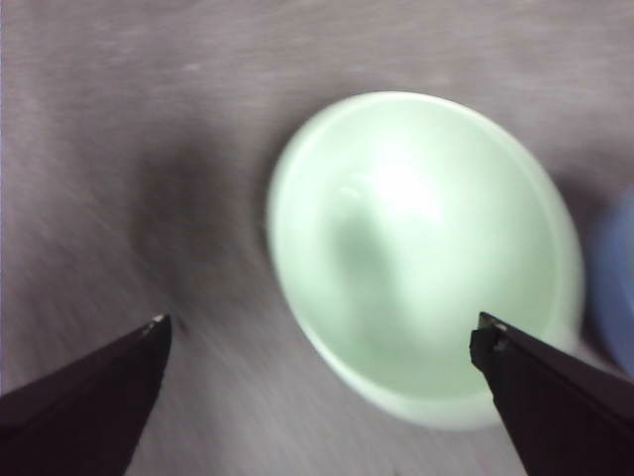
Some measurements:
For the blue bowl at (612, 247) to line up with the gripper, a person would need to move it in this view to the left.
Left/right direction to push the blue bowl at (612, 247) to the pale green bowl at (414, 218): left.
